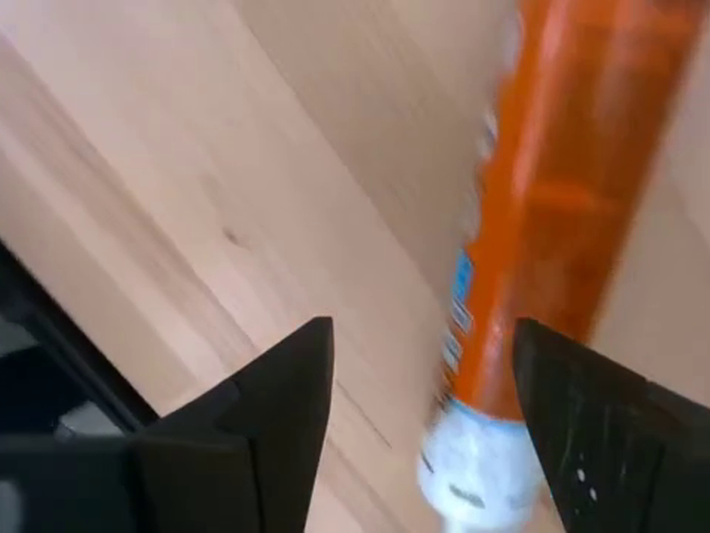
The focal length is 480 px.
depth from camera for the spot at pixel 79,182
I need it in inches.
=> 9.0 in, roughly.
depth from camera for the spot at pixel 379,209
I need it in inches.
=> 7.2 in, roughly.
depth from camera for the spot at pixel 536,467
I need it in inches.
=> 5.5 in, roughly.
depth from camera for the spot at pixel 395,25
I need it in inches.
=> 6.2 in, roughly.
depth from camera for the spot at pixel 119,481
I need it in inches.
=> 1.4 in, roughly.
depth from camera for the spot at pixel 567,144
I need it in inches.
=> 4.2 in, roughly.
